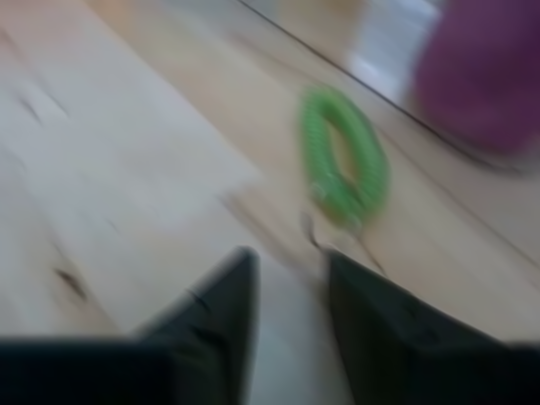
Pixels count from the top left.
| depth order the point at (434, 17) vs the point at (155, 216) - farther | the point at (434, 17) |
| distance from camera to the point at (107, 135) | 0.140 m |
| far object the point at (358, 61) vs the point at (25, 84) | the point at (358, 61) |
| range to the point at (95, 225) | 0.116 m |
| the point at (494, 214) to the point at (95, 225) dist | 0.146 m |
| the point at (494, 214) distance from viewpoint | 0.144 m |
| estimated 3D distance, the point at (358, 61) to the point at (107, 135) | 0.133 m |
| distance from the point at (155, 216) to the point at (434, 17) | 0.222 m |
